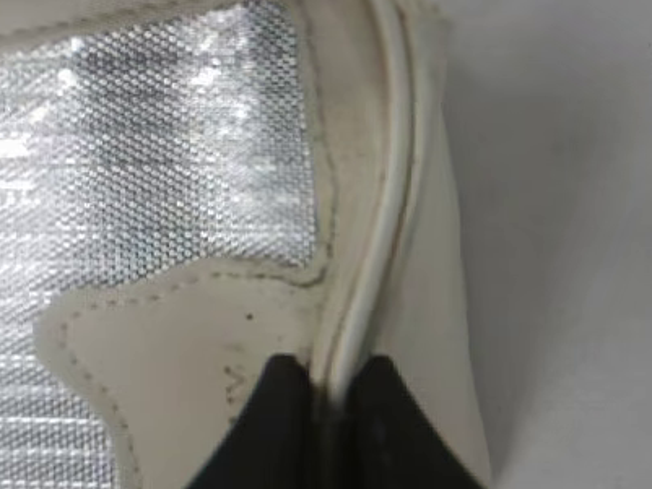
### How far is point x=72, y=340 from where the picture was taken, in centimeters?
20.8

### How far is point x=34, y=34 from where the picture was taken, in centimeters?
20.1

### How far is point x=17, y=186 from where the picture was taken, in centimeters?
20.6

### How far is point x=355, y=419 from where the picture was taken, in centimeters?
9.9

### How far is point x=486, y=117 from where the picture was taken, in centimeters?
24.1

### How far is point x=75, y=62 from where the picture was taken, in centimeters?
19.9

